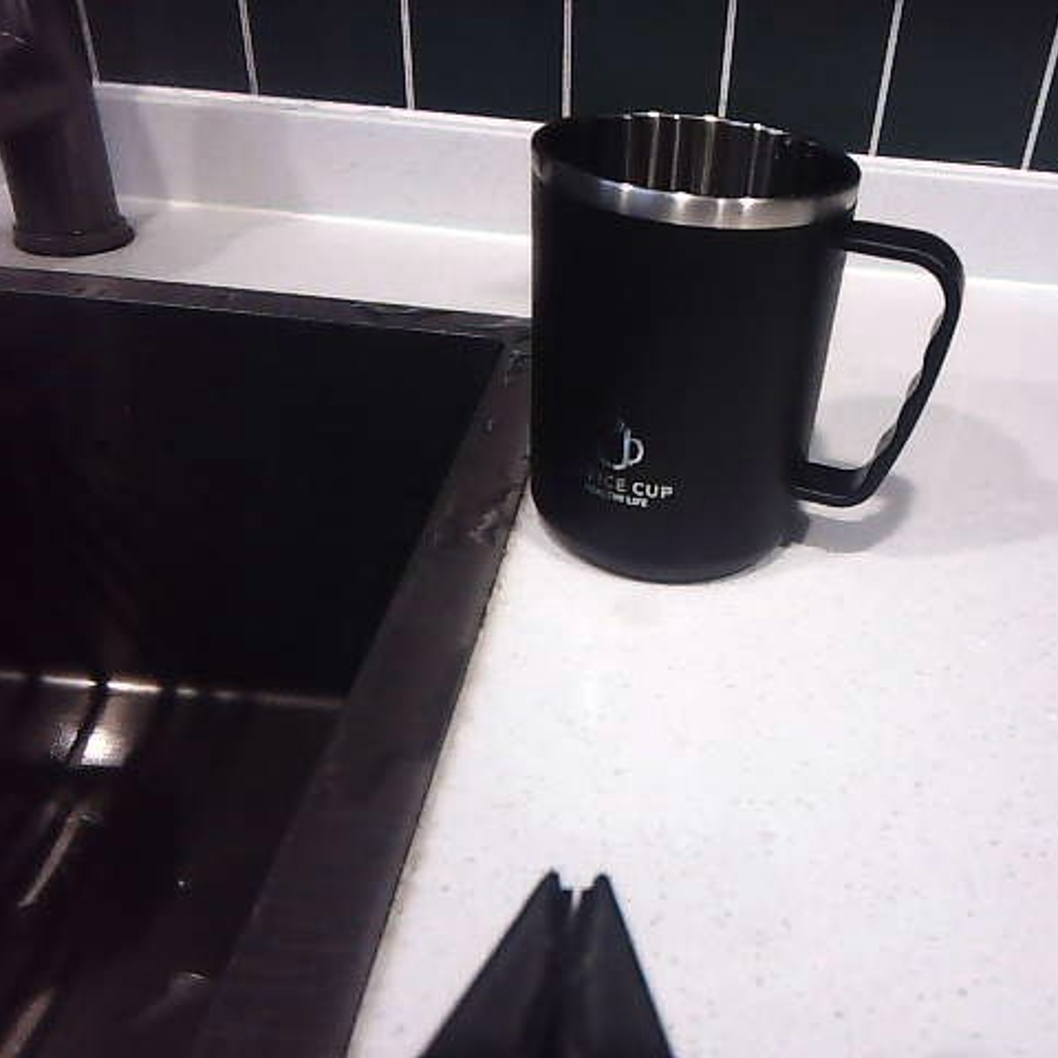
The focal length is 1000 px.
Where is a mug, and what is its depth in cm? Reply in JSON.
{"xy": [695, 236], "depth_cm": 22.9}
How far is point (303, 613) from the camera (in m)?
0.476
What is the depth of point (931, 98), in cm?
49.0
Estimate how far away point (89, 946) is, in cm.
38.7
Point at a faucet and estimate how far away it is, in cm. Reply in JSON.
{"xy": [29, 93], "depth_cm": 40.2}
